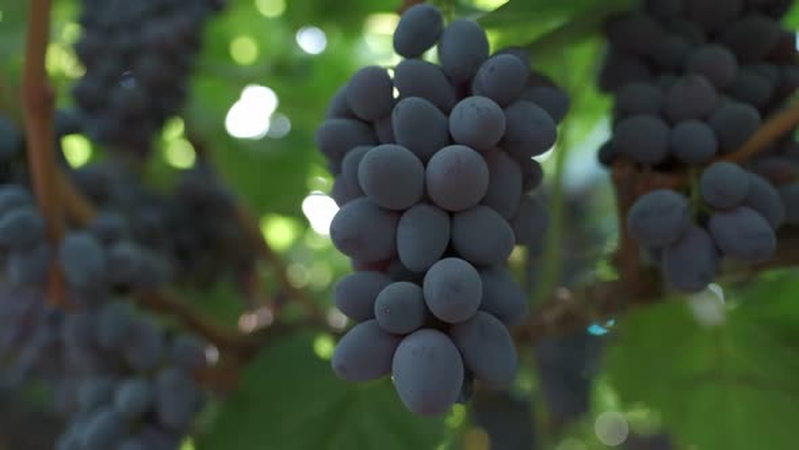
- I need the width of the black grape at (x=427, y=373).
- 1.9 cm.
